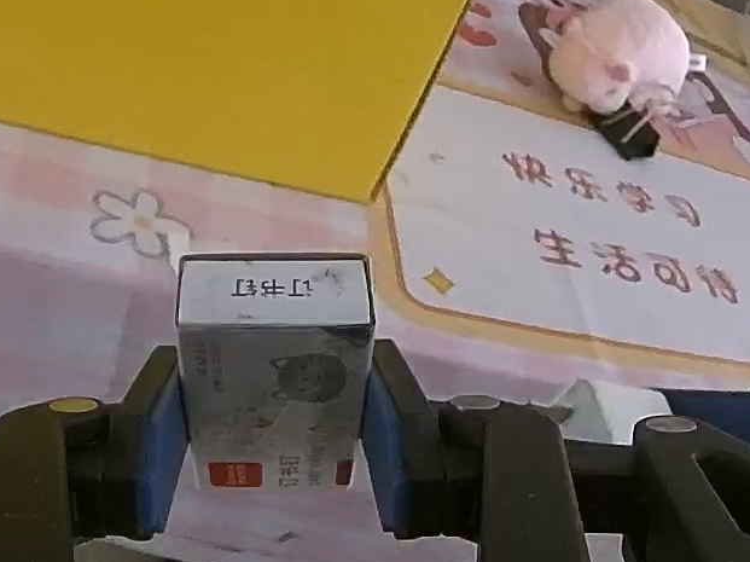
From a fixed spot the same distance from both, which of the yellow carton seen at 135,27 or the upright staple box seen at 274,368 would need less zoom to fill the frame?
the yellow carton
Suppose the yellow carton seen at 135,27 gets flicked horizontally so it crosses the whole picture before leaving. Does it go left or right?
right
